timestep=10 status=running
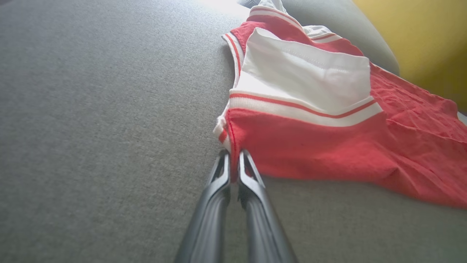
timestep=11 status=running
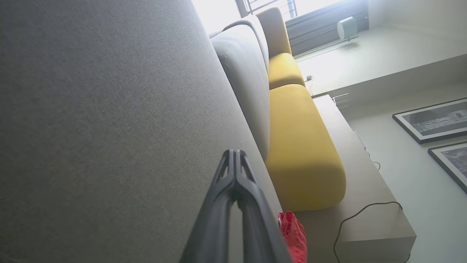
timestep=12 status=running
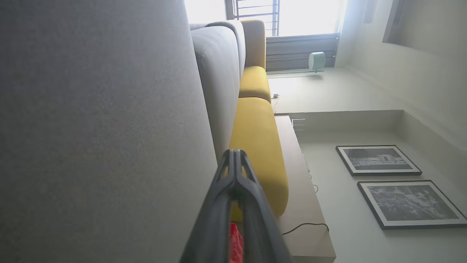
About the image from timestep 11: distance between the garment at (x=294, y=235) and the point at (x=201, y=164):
45.8 centimeters.
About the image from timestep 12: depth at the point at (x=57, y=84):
11.8 centimeters.
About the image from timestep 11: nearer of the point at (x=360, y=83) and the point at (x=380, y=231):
The point at (x=380, y=231).
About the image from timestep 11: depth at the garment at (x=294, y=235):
54.6 centimeters.
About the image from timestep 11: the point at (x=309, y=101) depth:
142.7 centimeters.
